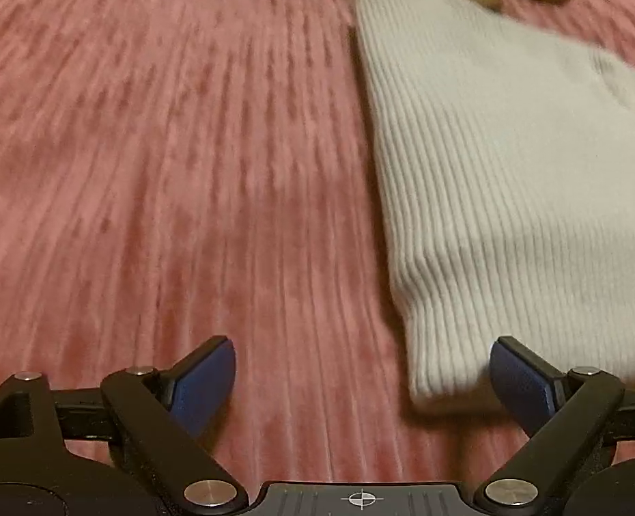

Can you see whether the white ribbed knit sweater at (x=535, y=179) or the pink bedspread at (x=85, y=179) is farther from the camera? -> the pink bedspread
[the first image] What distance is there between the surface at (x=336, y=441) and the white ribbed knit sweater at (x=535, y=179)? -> 121 mm
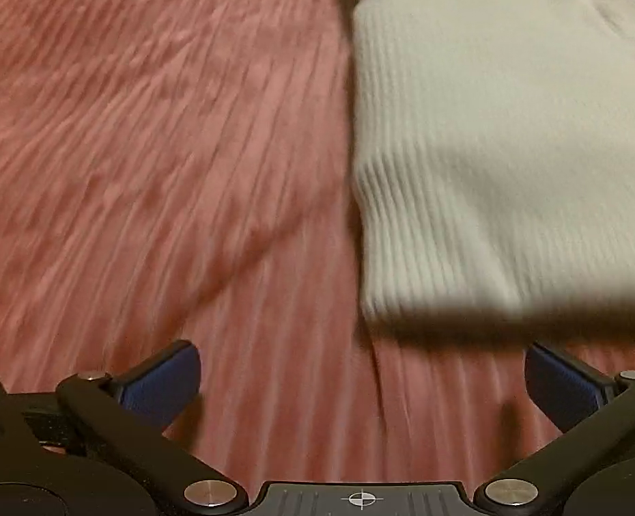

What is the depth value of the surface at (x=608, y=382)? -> 96 mm
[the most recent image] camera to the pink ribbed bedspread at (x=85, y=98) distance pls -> 271 mm
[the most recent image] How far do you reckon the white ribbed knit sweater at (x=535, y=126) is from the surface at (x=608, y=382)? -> 118 mm
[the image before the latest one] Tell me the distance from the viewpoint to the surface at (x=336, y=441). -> 164 mm
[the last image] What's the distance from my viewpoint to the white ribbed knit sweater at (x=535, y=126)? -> 181 mm
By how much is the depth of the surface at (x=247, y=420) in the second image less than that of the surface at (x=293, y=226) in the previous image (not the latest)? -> 52 mm
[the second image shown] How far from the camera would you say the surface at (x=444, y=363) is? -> 174 mm
